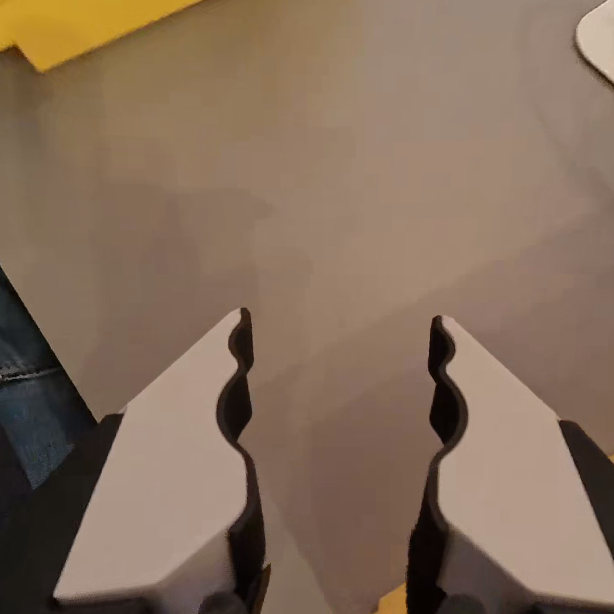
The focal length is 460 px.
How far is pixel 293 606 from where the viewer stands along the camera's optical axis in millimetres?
219

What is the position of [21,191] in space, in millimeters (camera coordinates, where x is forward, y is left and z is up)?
(315, 176, 69)

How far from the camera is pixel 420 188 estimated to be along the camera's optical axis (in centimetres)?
30.7

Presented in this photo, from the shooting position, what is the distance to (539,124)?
0.322 m

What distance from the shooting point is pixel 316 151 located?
1.050 feet

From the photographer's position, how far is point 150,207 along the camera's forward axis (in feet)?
1.011

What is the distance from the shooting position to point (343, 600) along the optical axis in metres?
0.219

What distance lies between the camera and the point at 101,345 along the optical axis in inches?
10.84

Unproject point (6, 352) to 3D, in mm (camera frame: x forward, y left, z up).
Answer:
(300, 184, -32)

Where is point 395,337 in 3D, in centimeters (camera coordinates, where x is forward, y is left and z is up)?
(27.0, -5.4, -2.0)

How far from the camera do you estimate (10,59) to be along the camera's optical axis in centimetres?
35.4

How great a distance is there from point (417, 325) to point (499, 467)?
201mm

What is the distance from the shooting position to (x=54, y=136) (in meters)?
0.330
